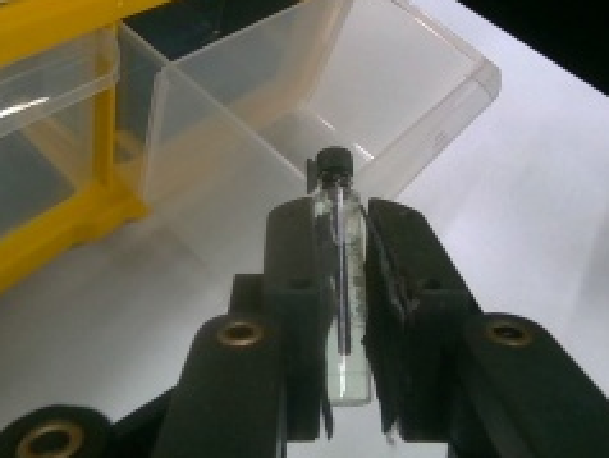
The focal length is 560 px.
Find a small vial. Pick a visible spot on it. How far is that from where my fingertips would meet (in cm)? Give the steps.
Where the fingertips would meet: pixel (333, 249), depth: about 11.4 cm
Small vial: pixel (336, 203), depth: about 9.4 cm
Forward = object depth - fingertip depth = 9.4 - 11.4 = -2.0 cm
Right of the fingertips: about -0.1 cm
Down from the fingertips: about -0.9 cm
Distance = sqrt(forward^2 + right^2 + down^2) = sqrt((-2.0)^2 + (-0.1)^2 + (-0.9)^2) = 2.2 cm
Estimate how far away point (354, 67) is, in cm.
26.6
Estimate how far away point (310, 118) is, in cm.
30.1
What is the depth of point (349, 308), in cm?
8.6
